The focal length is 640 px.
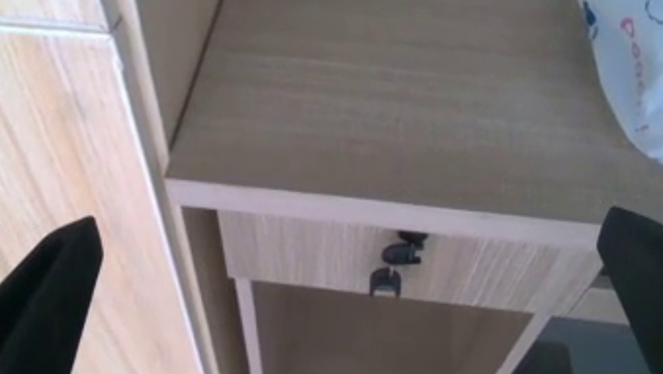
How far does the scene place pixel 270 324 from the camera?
0.788m

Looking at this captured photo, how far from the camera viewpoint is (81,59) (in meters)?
0.371

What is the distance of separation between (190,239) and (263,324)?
23.0 centimetres

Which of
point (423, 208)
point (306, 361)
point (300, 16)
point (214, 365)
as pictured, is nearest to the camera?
point (423, 208)

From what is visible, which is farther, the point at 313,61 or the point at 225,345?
the point at 225,345

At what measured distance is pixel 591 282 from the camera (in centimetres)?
51.2

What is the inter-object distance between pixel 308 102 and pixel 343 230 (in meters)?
0.097

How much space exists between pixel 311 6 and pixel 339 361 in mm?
593

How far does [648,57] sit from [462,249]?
17.2 centimetres

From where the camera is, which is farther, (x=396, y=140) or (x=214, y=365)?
(x=214, y=365)

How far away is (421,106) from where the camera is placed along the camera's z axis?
1.619 feet

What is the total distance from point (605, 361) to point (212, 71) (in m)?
0.940

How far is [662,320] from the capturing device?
11.1cm

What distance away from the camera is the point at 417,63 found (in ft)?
1.720

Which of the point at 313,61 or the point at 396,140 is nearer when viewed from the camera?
the point at 396,140

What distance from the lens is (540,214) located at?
0.434 m

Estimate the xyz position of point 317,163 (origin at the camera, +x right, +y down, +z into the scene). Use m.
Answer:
(-0.011, -0.015, 0.452)

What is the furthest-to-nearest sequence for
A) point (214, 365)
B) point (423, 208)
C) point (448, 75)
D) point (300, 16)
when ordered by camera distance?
1. point (214, 365)
2. point (300, 16)
3. point (448, 75)
4. point (423, 208)

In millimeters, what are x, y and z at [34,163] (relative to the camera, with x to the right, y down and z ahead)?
(-209, -16, 447)

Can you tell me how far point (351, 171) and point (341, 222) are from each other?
3.5 centimetres

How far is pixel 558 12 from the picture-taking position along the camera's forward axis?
1.892ft

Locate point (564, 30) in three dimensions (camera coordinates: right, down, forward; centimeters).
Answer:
(18.7, -12.5, 56.1)

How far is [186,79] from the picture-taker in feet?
1.597
